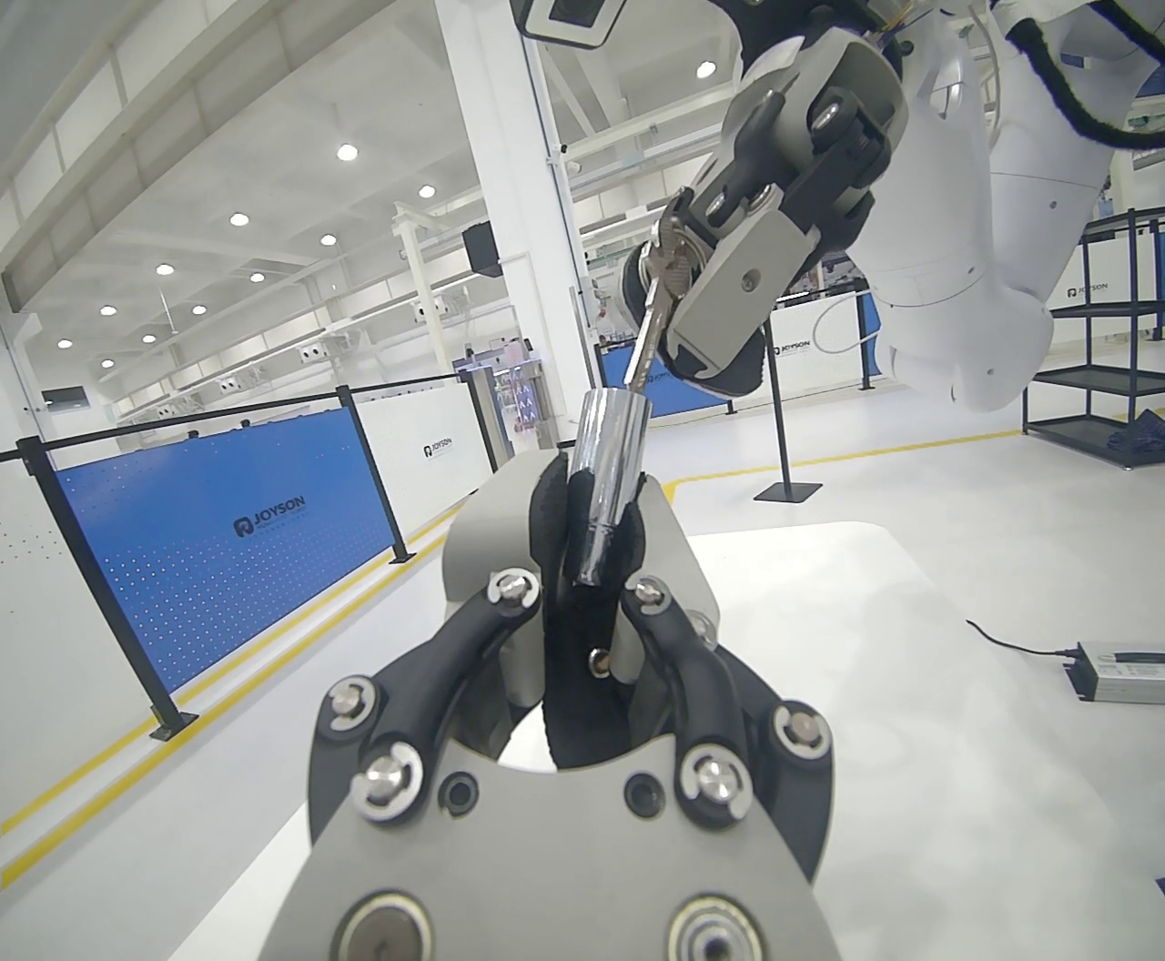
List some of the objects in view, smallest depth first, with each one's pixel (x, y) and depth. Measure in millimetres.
1. blue barrier panel: [206, 544], 1841 mm
2. black stanchion post: [787, 491], 2364 mm
3. black stanchion post: [401, 554], 2911 mm
4. white barrier panel: [428, 448], 3349 mm
5. white barrier panel: [804, 369], 4761 mm
6. black speaker: [479, 239], 5037 mm
7. blue barrier panel: [667, 394], 5254 mm

